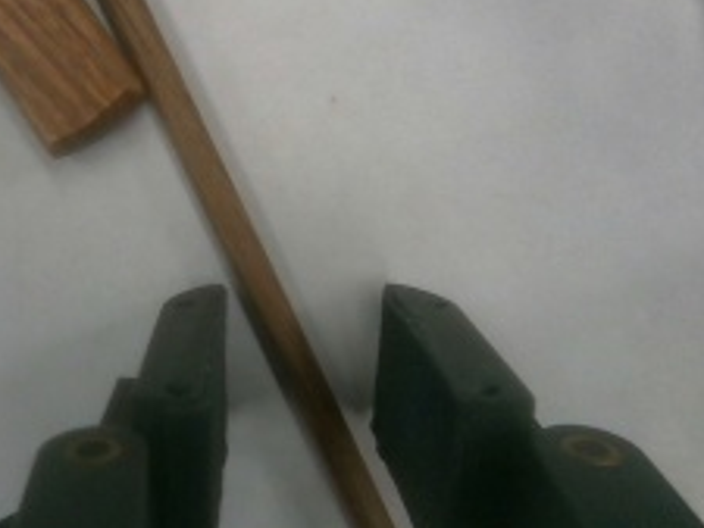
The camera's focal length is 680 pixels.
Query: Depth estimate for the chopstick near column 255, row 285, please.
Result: about 10.9 cm
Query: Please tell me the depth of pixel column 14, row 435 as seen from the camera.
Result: about 10.5 cm
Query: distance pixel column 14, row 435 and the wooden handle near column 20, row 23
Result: about 6.5 cm
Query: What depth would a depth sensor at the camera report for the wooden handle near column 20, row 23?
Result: about 8.8 cm
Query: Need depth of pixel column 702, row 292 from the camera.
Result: about 12.3 cm
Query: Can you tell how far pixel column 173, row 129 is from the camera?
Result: about 10.3 cm
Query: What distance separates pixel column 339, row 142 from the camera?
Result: about 10.9 cm
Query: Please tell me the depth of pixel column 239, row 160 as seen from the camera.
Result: about 10.6 cm
